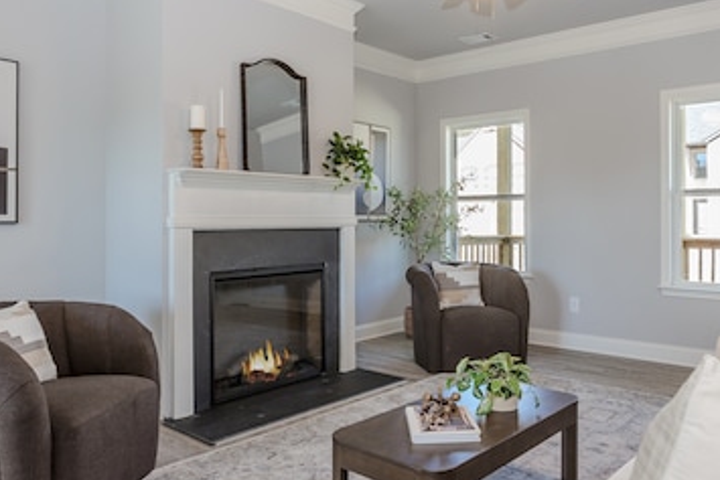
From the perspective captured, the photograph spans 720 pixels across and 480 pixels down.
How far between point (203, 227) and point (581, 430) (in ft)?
7.76

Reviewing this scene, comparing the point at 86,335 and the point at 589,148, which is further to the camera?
the point at 589,148

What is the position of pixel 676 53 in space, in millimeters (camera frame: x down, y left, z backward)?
(-1422, -2417, -4619)

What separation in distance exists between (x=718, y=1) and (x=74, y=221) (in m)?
4.59

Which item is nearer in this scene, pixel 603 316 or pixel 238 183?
pixel 238 183

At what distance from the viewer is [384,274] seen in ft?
19.7

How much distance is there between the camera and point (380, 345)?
5.55 metres

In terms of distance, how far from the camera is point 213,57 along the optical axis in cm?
386

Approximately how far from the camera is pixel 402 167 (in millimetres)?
6187

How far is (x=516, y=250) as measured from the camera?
580cm

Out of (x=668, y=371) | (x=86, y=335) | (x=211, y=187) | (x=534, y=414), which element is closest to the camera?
(x=534, y=414)

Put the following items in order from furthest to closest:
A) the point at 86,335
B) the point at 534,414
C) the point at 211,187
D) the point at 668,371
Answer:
1. the point at 668,371
2. the point at 211,187
3. the point at 86,335
4. the point at 534,414

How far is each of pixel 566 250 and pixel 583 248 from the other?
15 centimetres

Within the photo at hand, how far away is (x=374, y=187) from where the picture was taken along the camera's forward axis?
5742 mm

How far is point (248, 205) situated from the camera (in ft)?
13.1

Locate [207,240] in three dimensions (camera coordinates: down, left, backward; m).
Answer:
(0.00, 0.87, -3.80)

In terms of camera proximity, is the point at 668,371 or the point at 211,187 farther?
the point at 668,371

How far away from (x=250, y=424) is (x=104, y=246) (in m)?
1.49

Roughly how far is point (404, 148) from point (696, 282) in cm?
289

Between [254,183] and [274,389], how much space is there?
1.32 m

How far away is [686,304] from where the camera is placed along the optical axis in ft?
15.2

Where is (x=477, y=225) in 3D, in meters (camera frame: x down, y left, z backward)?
(-0.14, -1.14, -6.04)

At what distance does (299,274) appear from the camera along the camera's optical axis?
4355mm
